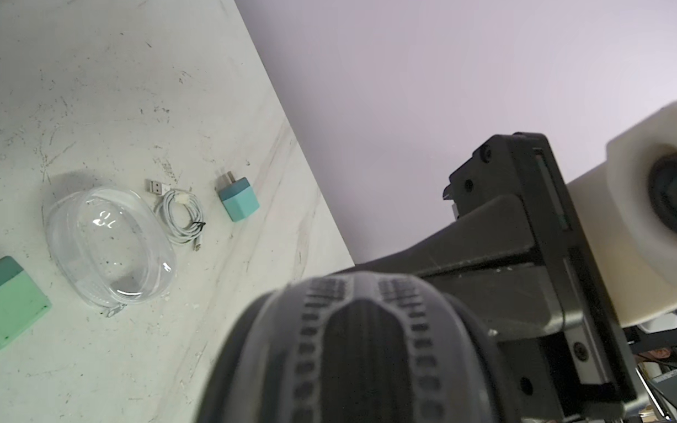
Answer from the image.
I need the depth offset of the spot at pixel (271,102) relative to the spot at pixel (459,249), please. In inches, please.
23.1 in behind.

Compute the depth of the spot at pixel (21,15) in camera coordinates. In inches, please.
Its depth is about 14.2 in.

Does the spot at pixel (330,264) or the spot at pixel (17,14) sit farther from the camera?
The spot at pixel (330,264) lies farther out.

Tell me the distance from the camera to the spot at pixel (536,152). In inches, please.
5.9 in, roughly.

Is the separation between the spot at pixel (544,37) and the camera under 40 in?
yes

